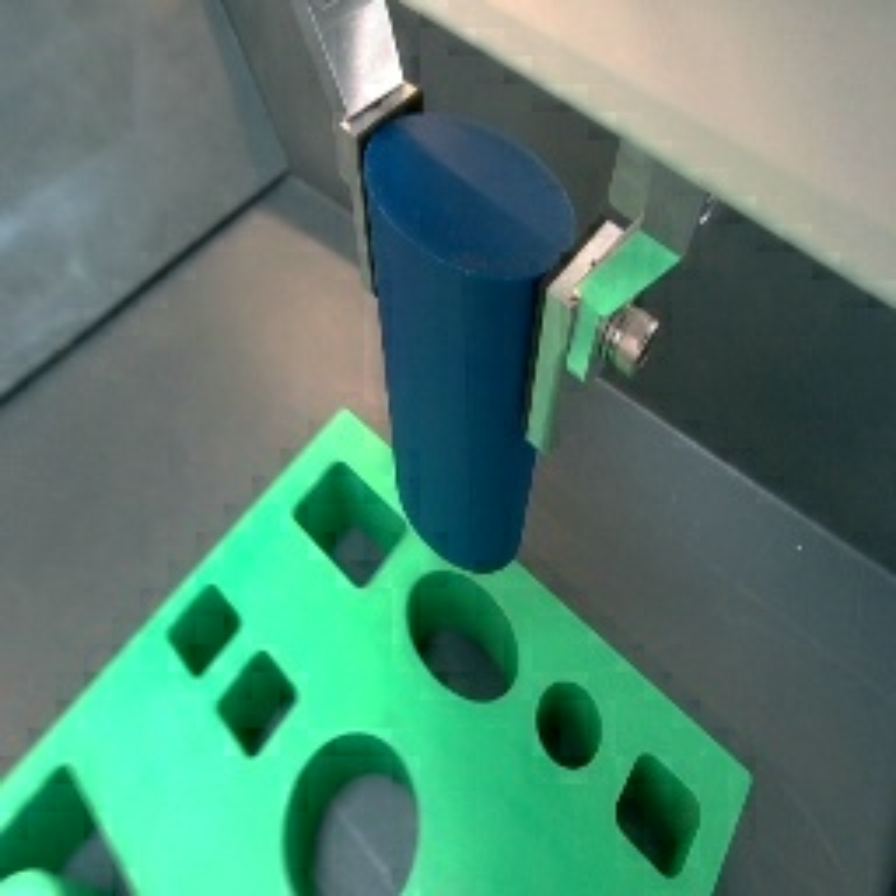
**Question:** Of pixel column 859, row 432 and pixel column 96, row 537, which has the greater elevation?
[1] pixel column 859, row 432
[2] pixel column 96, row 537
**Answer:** 1

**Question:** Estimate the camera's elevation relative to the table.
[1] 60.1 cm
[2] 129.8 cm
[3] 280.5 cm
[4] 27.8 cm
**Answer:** 4

